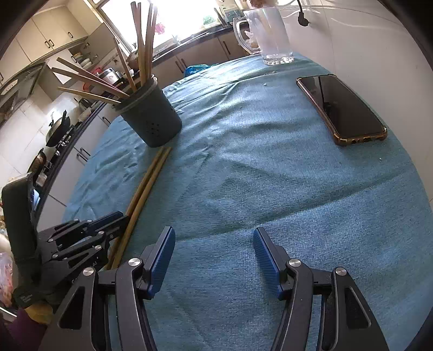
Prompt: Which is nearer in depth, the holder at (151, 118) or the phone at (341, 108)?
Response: phone

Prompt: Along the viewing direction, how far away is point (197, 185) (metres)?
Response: 0.180

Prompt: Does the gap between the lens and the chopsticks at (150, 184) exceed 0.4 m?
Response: No

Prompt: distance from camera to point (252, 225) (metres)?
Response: 0.132

